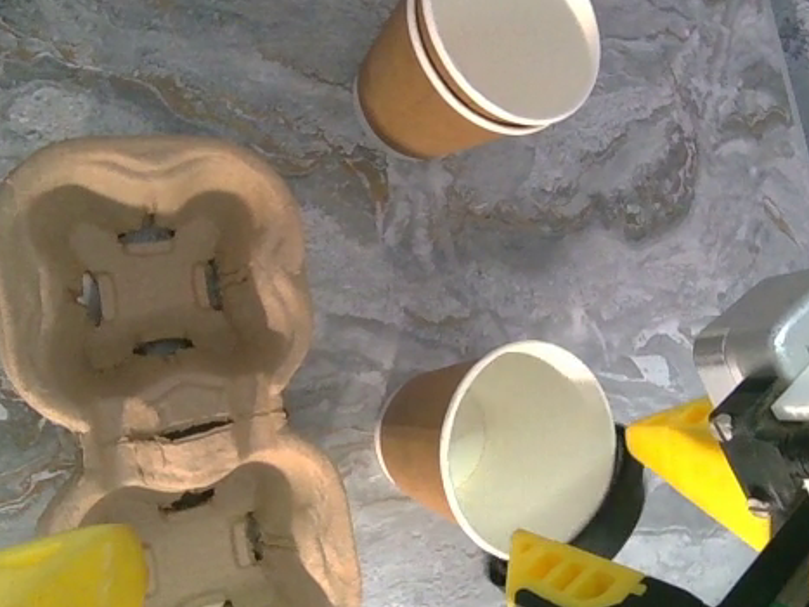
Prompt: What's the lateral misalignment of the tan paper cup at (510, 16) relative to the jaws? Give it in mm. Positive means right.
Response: 15

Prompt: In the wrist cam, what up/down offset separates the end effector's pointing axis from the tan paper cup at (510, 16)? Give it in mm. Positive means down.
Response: -57

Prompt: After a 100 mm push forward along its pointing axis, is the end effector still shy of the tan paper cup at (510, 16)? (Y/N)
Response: Y

